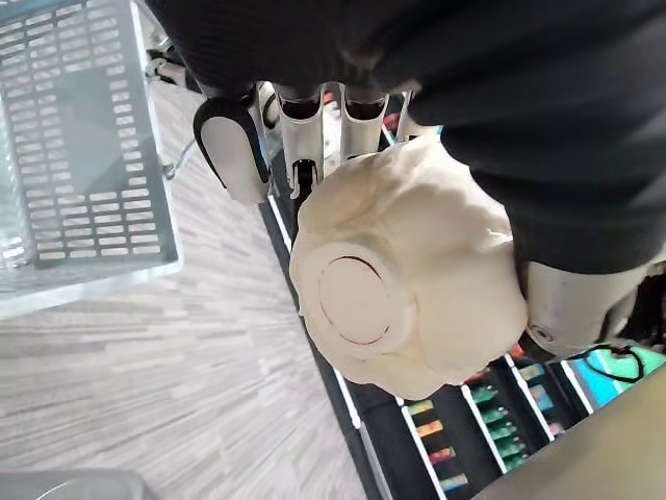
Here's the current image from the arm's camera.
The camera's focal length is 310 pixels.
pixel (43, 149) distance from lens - 13in
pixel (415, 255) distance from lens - 4in
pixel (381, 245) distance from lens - 4in
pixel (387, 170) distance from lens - 4in
